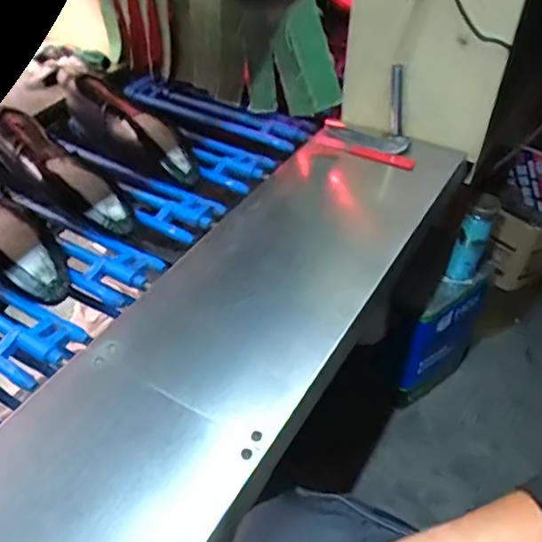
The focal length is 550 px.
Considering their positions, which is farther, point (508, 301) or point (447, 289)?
point (508, 301)

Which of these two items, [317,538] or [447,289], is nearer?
[317,538]

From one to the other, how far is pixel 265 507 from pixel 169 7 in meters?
1.013

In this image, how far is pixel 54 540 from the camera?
0.457 metres

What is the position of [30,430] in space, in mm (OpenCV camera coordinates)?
(-231, 153, 531)

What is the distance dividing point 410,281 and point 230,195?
54.3 cm

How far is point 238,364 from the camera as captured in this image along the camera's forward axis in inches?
25.48

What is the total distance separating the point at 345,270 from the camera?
90.8 cm

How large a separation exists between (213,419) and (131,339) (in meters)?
0.141

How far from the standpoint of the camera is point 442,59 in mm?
961

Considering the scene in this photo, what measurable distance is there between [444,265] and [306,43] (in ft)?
2.035

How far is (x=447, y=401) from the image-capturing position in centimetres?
144.8

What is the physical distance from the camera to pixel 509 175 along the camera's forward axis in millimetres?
1713

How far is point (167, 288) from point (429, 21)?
602 mm

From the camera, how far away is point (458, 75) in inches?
38.93

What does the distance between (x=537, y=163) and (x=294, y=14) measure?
44.39 inches

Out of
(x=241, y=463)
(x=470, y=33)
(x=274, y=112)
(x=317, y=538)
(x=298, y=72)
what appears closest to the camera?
(x=317, y=538)

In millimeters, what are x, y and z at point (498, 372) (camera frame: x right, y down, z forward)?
(636, 285, 1547)

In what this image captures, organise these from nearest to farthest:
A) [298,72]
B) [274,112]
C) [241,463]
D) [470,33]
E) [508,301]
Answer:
[241,463], [470,33], [298,72], [274,112], [508,301]

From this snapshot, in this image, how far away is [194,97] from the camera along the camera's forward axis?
1.192 m

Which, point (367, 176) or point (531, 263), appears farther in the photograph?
point (531, 263)

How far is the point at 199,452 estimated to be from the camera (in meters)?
0.515

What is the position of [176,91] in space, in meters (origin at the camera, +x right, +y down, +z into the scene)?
(-0.208, -0.395, 1.214)
